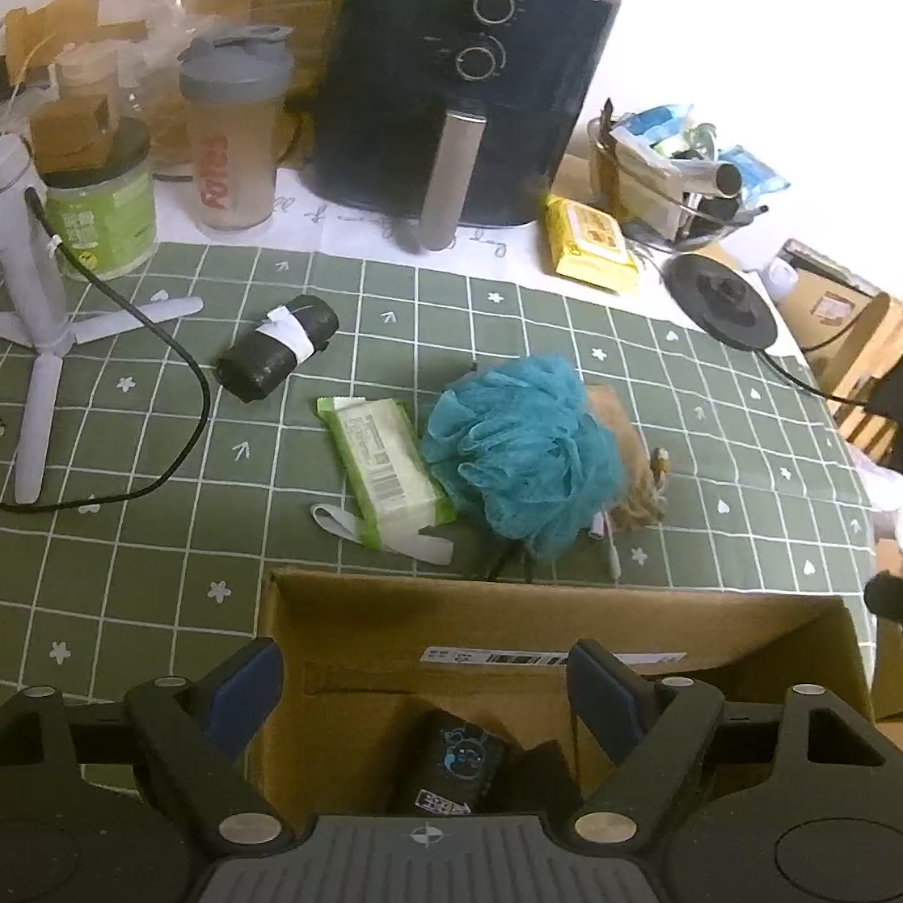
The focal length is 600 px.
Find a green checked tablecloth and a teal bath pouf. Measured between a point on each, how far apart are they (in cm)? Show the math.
Green checked tablecloth: at (107, 539), depth ~ 34.6 cm
Teal bath pouf: at (516, 451), depth ~ 33.7 cm
Gap across the image ~ 26.0 cm
Depth gap = 34.6 - 33.7 = 0.9 cm
Distance = sqrt(gap across the image**2 + depth gap**2) = sqrt(26.0**2 + 0.9**2) = 26.0 cm
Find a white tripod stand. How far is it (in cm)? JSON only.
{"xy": [26, 320], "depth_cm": 33.2}
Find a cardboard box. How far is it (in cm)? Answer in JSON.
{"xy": [553, 620], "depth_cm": 22.6}
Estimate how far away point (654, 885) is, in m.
0.051
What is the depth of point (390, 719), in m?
0.330
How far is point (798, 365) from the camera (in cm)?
59.8
